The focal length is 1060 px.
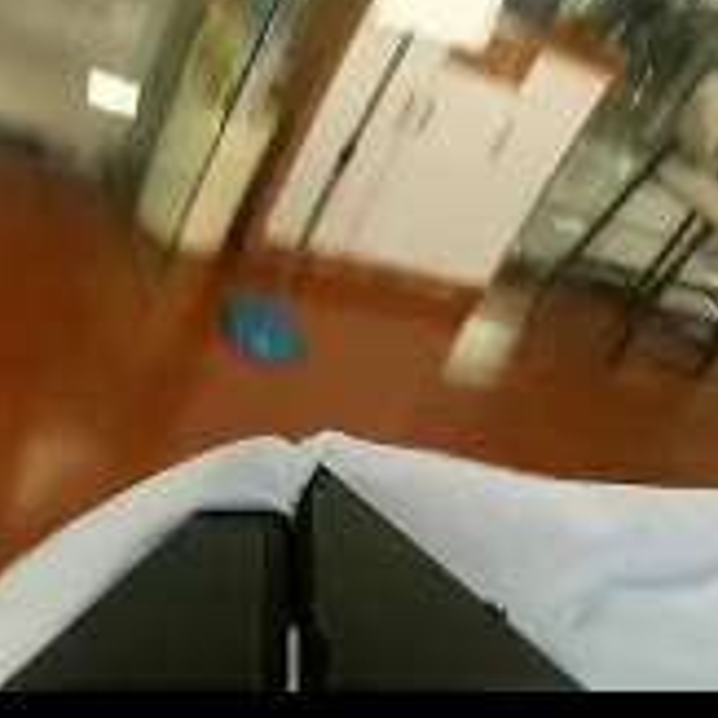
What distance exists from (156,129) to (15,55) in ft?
1.201

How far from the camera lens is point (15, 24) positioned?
236.9 cm

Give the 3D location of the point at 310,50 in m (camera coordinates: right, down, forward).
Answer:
(-0.116, -0.740, 2.520)

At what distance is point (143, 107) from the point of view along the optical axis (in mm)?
2597

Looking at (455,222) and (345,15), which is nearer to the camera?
(345,15)

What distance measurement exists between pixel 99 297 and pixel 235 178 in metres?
0.512

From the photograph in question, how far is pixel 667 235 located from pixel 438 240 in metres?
0.946

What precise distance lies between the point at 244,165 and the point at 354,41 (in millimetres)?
384

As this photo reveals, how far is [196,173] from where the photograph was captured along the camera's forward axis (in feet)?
8.079

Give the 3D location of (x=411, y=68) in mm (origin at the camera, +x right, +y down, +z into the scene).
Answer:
(128, -706, 2562)

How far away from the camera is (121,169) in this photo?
8.738ft

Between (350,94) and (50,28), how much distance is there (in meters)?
0.715

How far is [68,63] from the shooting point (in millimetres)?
2473

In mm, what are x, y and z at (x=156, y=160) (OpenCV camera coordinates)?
(-495, -486, 2563)

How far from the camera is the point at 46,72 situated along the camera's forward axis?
2462mm

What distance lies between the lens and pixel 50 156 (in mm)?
2582

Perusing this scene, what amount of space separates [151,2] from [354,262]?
2.779 ft

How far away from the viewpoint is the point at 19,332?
1.958 m

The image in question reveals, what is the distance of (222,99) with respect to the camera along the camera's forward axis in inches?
94.08
